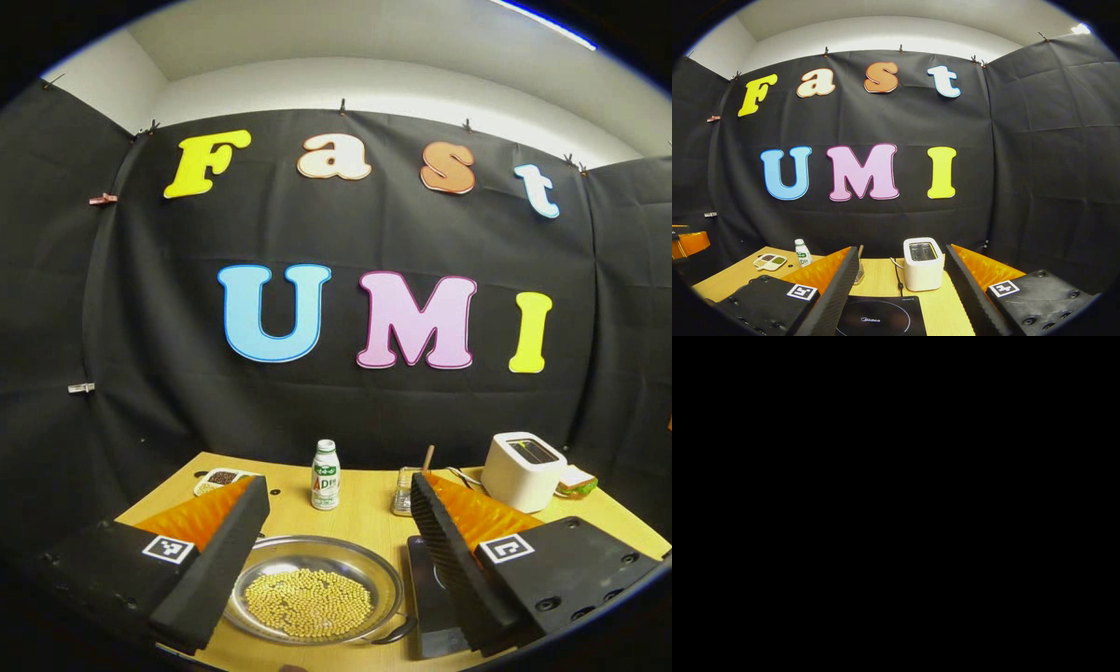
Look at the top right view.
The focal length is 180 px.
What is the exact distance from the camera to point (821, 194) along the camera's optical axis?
89.7cm

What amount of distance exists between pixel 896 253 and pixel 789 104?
1230 mm

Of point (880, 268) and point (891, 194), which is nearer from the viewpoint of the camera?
point (880, 268)

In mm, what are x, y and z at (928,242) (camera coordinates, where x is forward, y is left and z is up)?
(625, -128, -335)

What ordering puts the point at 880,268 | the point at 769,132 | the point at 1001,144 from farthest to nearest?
the point at 1001,144
the point at 769,132
the point at 880,268

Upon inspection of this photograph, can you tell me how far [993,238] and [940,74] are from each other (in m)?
1.337

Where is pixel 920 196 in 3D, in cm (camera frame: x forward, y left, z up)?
(96.8, -13.8, -18.1)

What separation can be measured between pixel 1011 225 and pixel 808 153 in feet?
4.316

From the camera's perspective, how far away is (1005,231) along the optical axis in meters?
0.885

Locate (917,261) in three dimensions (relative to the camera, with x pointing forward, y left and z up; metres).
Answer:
(0.477, -0.067, -0.340)

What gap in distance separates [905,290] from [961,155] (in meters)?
0.886

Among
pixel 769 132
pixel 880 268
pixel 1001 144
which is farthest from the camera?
pixel 1001 144

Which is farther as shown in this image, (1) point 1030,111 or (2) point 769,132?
(2) point 769,132

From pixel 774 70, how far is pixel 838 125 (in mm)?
796

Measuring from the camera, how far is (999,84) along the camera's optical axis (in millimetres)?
948

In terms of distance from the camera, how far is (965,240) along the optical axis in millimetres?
983

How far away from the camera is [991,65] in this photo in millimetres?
985

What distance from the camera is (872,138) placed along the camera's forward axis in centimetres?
95.6

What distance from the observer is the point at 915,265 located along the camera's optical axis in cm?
46.0

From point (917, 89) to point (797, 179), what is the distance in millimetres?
958

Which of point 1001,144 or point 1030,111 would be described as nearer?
point 1030,111

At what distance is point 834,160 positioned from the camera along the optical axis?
914mm

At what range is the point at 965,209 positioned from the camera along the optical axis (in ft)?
3.281
